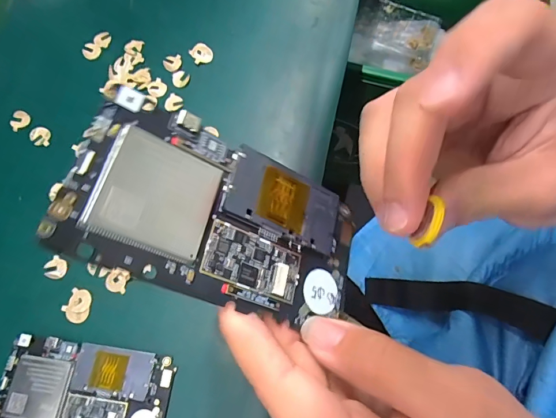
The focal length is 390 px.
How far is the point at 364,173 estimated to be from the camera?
0.164 m

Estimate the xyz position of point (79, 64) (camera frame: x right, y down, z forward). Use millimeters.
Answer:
(-197, -144, 384)

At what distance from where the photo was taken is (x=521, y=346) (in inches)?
13.42

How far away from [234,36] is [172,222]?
12.36 inches

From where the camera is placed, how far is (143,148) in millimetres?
140

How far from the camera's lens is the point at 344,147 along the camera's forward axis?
2.566ft

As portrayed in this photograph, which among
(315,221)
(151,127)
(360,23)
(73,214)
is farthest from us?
(360,23)

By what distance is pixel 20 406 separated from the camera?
0.912ft

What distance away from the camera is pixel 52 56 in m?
0.384

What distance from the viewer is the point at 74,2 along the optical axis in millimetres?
412

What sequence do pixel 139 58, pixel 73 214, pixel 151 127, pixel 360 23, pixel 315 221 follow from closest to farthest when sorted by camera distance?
1. pixel 73 214
2. pixel 151 127
3. pixel 315 221
4. pixel 139 58
5. pixel 360 23

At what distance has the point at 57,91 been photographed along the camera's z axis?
0.373m

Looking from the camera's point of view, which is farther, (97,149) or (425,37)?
(425,37)

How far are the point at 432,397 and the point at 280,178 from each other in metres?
0.103

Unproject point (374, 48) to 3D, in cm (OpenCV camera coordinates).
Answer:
(17.0, -28.2, 68.1)

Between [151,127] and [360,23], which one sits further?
[360,23]

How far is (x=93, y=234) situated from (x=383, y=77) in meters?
0.498

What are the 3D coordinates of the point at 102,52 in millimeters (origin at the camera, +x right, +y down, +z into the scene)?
(-178, -158, 391)

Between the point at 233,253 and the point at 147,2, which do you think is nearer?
the point at 233,253

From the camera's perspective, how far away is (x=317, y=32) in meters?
0.391

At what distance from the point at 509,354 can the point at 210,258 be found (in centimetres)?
32.3

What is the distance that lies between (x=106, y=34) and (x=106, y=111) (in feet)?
1.032

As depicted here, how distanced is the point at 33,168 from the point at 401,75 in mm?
453
